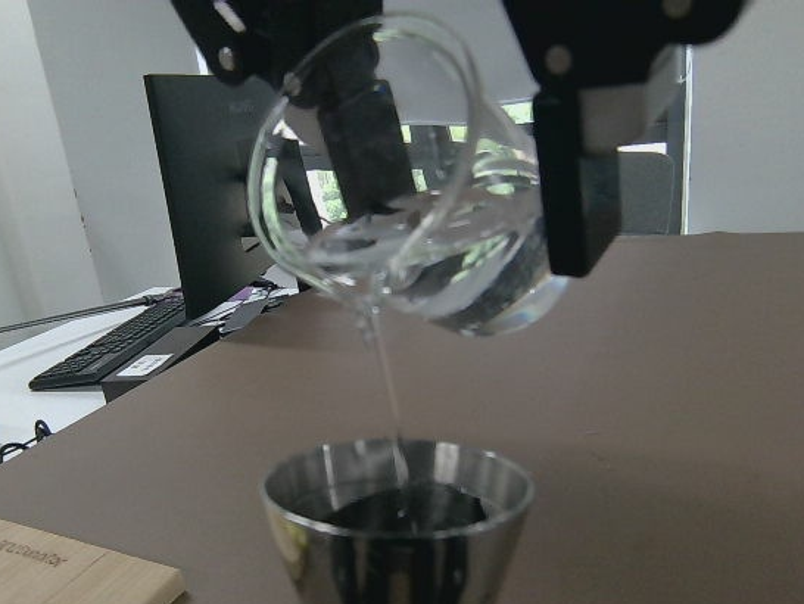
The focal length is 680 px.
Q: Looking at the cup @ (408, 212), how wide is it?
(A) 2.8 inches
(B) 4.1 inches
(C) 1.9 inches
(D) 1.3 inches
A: C
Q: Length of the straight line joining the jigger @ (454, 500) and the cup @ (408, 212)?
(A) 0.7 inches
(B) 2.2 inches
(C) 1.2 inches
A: B
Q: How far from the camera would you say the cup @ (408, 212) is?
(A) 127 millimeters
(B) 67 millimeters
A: A
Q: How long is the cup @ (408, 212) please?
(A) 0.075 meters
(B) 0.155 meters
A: A
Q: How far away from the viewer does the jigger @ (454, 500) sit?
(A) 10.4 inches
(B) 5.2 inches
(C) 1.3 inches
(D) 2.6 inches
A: B
